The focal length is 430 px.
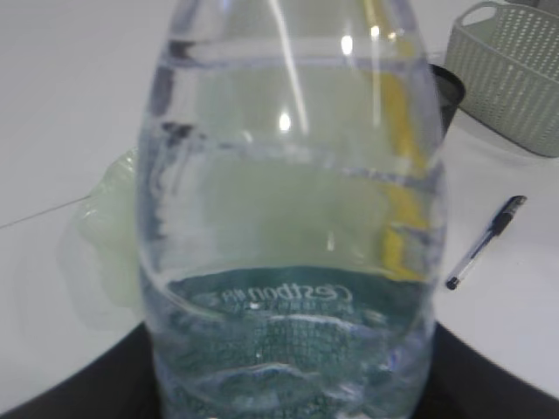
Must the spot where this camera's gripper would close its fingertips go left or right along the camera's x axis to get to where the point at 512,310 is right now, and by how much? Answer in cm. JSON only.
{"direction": "right", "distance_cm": 18.7}

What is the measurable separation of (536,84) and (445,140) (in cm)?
10.6

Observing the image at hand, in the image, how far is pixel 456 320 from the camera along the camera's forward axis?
0.345 meters

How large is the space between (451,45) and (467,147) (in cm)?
13.0

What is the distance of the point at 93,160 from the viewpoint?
1.497 feet

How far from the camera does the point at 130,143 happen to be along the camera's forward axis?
47.8cm

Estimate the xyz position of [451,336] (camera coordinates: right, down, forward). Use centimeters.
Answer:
(3.3, 2.7, 8.4)

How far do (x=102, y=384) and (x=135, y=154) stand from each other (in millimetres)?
345

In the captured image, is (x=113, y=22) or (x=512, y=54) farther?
(x=113, y=22)

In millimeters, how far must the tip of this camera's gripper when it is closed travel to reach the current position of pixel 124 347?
49

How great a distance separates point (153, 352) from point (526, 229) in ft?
1.398

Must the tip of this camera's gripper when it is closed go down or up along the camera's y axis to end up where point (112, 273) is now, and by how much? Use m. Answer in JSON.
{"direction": "down", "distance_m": 0.027}

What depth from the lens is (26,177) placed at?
0.434 m

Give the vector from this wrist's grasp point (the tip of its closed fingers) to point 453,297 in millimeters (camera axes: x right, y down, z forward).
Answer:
(142, 53, 240)

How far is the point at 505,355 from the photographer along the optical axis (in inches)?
12.86

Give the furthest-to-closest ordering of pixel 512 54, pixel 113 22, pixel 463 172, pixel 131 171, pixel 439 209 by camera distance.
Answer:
pixel 113 22 > pixel 512 54 > pixel 463 172 > pixel 439 209 > pixel 131 171

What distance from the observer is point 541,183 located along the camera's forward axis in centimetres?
46.5

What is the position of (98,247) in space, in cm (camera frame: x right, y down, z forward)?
(-14.0, 4.0, 33.1)

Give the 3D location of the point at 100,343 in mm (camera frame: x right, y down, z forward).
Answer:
(-132, 109, 319)

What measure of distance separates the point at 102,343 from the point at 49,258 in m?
0.099

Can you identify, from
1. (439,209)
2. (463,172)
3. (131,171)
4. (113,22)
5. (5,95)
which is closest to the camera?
(131,171)

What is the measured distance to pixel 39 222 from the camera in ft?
1.297

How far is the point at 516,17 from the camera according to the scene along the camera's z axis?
0.578 m

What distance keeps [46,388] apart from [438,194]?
14.73 inches

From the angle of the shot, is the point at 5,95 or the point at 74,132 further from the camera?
the point at 5,95

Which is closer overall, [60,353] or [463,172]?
[60,353]

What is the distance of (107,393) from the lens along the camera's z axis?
0.068 metres
